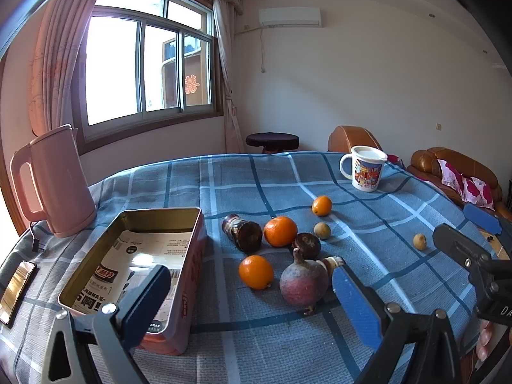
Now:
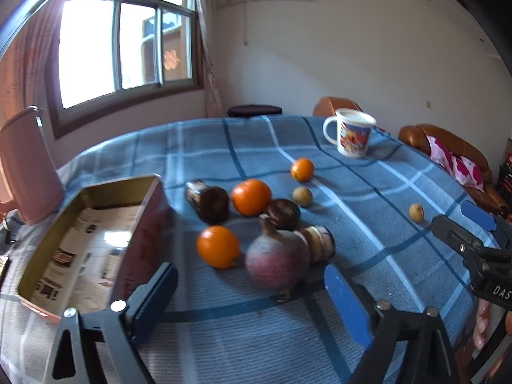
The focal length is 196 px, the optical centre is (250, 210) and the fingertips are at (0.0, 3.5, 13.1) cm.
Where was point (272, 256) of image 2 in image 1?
[301, 279]
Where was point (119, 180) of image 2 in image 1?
[160, 208]
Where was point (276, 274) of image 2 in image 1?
[304, 293]
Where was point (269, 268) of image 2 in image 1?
[299, 288]
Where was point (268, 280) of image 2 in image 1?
[297, 298]
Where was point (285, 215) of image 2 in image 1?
[308, 247]
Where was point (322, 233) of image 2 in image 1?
[338, 262]
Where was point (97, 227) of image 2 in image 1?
[137, 249]
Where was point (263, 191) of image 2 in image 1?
[291, 227]
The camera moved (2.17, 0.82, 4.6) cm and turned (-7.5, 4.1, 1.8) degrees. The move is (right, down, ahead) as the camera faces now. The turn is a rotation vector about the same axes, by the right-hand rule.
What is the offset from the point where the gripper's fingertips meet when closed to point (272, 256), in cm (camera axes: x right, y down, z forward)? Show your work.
In image 1: (301, 279)
Lens distortion: too large to triangulate
Depth by eye ≈ 13.8 cm
Right of the camera = (x - centre x) · depth / focal length = (272 - 250) · 13.8 / 196 = 1.5 cm
Down from the camera = (y - centre y) · depth / focal length = (256 - 210) · 13.8 / 196 = 3.2 cm
Offset = (right, down, depth) - fingertips = (1.5, 3.2, 13.8) - (0.0, 3.5, 13.1) = (1.5, -0.3, 0.7) cm
Between the fingers? maybe
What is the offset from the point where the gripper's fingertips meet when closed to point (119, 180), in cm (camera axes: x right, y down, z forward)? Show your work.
In image 1: (160, 208)
Lens distortion: too large to triangulate
Depth by eye ≈ 22.3 cm
Right of the camera ≈ -17.9 cm
Down from the camera ≈ -4.1 cm
Offset = (right, down, depth) - fingertips = (-17.9, -4.1, 22.3) - (0.0, 3.5, 13.1) = (-17.9, -7.6, 9.2) cm
Between the fingers? no
